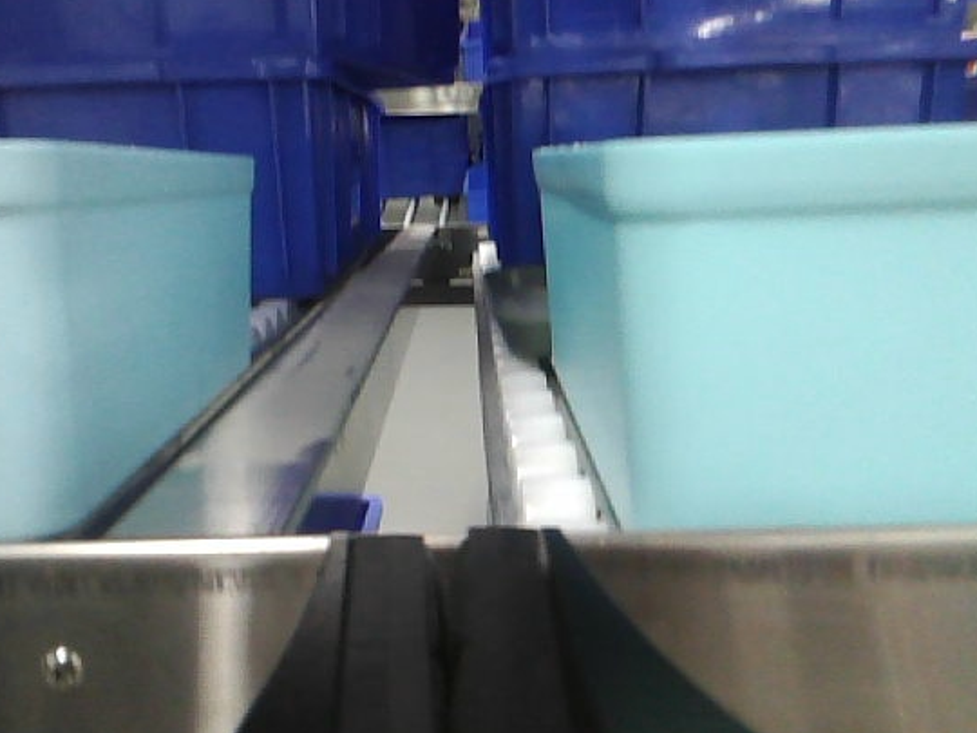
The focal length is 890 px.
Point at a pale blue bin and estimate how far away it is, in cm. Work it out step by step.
Location: (55, 288)
Opposite edges: (56, 143), (56, 531)
Size in the image = 531 - 143 = 388 px
True size ≈ 10.9 cm
Distance = focal length * true size / size in the image = 890 * 10.9 / 388 = 25.0 cm
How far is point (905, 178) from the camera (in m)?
0.225
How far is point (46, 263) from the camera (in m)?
0.253
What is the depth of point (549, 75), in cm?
62.4
